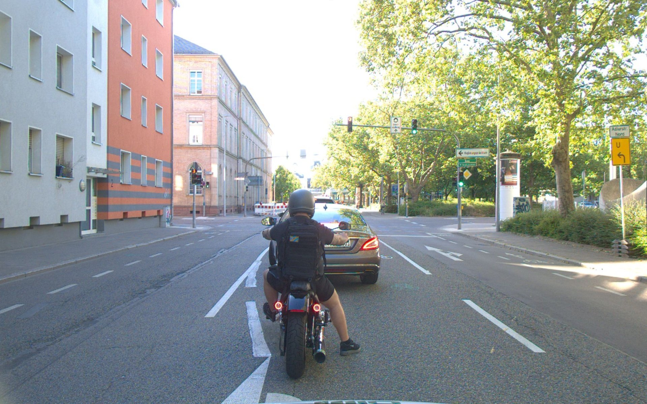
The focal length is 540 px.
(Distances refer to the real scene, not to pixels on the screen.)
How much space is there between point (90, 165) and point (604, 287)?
57.0ft

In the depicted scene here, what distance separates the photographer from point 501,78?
25.3 m

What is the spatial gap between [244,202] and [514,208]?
1604 inches

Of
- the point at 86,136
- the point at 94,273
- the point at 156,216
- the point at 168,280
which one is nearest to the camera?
the point at 168,280

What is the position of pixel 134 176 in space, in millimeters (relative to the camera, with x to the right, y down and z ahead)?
(-8875, -964, 24808)

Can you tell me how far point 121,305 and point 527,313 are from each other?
6020mm

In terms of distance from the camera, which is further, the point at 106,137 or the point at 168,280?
the point at 106,137

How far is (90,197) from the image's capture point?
21178 millimetres

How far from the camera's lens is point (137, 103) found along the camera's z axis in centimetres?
2526

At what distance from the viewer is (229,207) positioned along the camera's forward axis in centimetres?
5435

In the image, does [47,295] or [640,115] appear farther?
[640,115]

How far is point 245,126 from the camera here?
6427 centimetres

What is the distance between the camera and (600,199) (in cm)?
1836

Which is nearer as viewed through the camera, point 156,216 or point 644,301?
point 644,301

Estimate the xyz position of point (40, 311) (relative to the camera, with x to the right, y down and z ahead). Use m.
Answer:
(-4.13, 1.54, 7.79)

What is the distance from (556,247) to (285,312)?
47.8 ft

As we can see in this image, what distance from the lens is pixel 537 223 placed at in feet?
74.7

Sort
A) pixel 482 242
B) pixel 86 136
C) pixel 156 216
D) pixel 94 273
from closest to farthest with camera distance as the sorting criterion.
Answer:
pixel 94 273 → pixel 86 136 → pixel 482 242 → pixel 156 216

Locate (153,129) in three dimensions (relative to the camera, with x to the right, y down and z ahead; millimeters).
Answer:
(-8923, -3342, 27625)

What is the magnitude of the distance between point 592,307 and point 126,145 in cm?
2055

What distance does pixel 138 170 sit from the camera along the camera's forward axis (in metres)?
25.3

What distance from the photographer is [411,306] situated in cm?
793

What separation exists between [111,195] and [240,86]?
1554 inches
